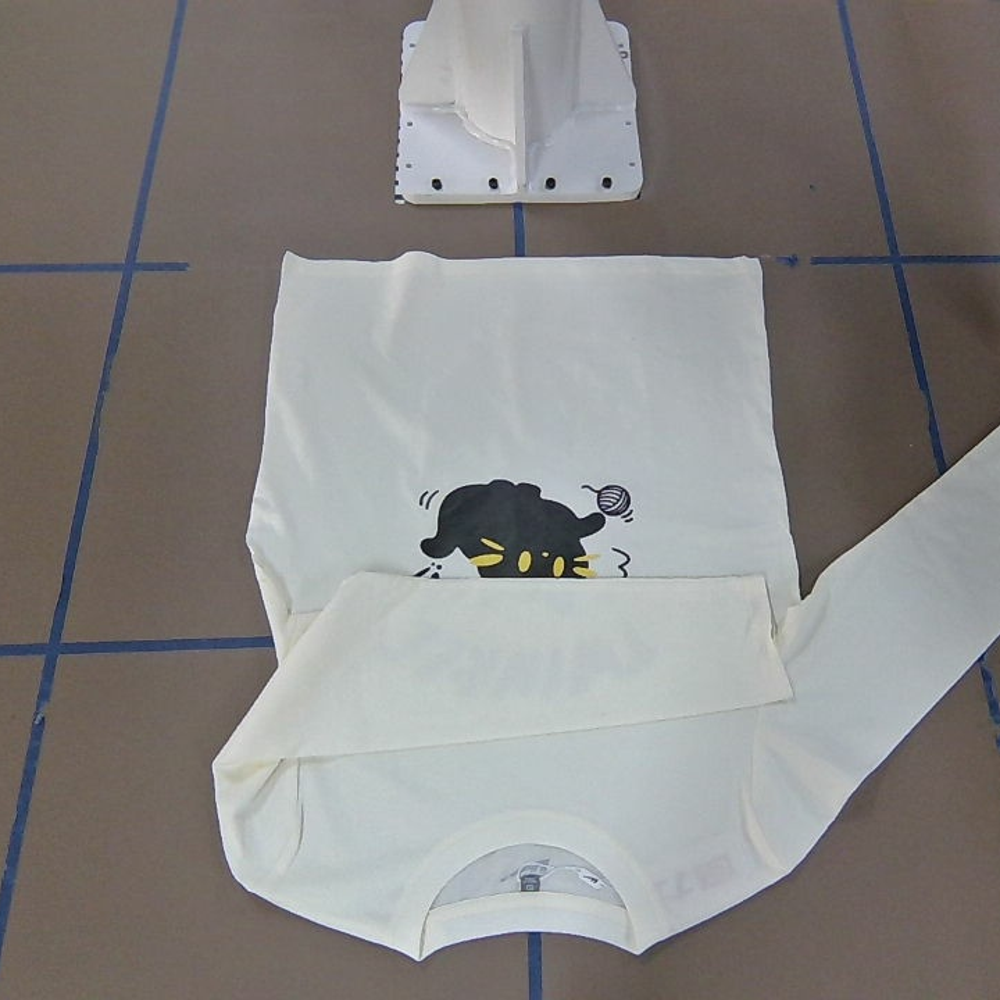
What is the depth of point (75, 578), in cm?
83.8
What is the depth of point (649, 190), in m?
1.04
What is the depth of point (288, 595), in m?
0.83
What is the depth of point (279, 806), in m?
0.76
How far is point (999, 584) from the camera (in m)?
0.87
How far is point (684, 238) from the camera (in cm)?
102.1
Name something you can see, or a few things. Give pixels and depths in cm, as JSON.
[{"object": "cream long-sleeve cat shirt", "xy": [565, 678], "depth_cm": 80.6}]
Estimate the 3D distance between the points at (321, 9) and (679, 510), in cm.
75.8
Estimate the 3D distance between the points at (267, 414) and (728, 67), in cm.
67.4
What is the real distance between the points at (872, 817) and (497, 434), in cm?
47.2
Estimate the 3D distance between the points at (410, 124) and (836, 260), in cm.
49.0
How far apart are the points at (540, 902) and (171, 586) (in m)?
0.42
